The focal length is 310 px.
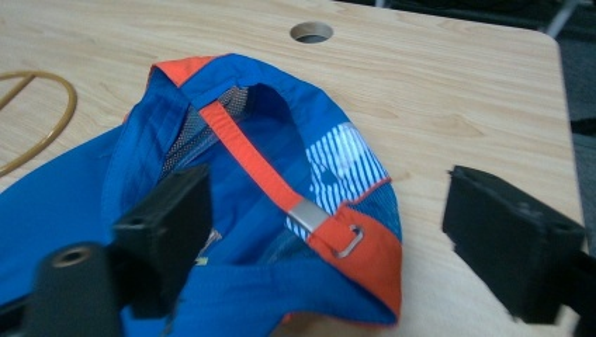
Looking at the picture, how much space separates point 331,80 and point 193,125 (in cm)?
14.0

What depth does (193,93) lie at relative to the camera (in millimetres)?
208

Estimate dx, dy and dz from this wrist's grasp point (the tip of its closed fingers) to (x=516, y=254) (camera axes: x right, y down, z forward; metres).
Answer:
(0.040, 0.013, -0.045)

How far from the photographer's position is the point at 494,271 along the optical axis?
75mm

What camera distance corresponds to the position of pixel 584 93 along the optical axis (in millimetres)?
1171

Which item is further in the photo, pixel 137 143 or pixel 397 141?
pixel 397 141

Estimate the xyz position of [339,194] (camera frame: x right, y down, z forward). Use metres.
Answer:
(0.026, 0.016, 0.186)

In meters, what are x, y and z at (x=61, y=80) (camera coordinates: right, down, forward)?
(-0.241, -0.090, 0.310)

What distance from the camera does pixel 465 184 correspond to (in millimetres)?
84

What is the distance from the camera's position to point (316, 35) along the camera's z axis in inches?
13.95

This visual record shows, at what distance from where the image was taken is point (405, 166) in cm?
22.7

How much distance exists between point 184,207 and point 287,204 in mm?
111

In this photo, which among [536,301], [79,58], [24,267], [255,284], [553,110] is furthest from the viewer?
[79,58]

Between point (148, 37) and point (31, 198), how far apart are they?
0.231 metres

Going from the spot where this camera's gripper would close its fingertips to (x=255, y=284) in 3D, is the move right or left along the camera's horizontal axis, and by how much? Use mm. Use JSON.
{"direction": "left", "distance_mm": 31}

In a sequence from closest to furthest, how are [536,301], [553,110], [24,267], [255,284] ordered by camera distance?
[536,301], [255,284], [24,267], [553,110]

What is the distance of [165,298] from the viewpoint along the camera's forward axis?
68mm

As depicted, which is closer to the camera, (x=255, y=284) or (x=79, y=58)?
(x=255, y=284)

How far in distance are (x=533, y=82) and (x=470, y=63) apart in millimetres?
57

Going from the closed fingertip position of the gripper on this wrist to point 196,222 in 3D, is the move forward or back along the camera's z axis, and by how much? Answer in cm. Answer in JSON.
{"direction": "back", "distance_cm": 2.9}

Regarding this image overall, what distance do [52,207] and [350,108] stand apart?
24.0 cm

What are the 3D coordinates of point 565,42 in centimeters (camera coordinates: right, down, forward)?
(123.4, -57.7, 139.8)

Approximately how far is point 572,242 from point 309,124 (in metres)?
0.154

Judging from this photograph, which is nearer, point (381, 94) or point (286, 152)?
point (286, 152)

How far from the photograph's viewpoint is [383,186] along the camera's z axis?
178 millimetres

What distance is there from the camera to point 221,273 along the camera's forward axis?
0.168 metres

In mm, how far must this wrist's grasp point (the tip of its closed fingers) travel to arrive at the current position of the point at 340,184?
79
